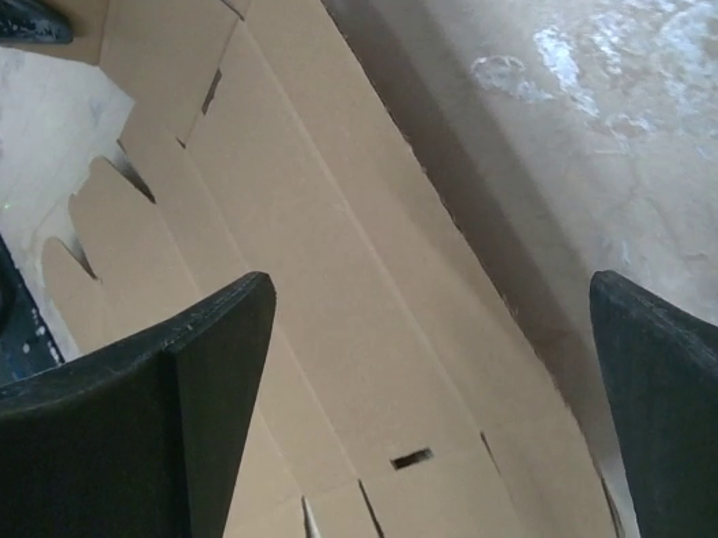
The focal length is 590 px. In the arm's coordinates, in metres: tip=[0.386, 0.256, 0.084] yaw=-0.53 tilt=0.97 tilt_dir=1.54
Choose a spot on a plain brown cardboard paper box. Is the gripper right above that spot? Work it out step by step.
Plain brown cardboard paper box: at (270, 155)
Where the gripper would land: (542, 250)
Error right in the image: about -0.110 m
Error up in the image: about 0.033 m
Image right, in the arm's axes = (cos(yaw), sin(yaw)) = (cos(-0.53), sin(-0.53)) = (0.863, -0.506)
Image up, in the arm's axes = (-sin(yaw), cos(yaw)) = (0.506, 0.863)
Move = error right * image right + error up * image up = -0.110 * (0.863, -0.506) + 0.033 * (0.506, 0.863) = (-0.078, 0.084) m
Target = tip + move = (0.386, 0.256) + (-0.078, 0.084) = (0.308, 0.340) m
Distance to move = sqrt((-0.078)^2 + 0.084^2) = 0.115 m
Lined up (within 0.02 m)? 0.115 >= 0.02, so no
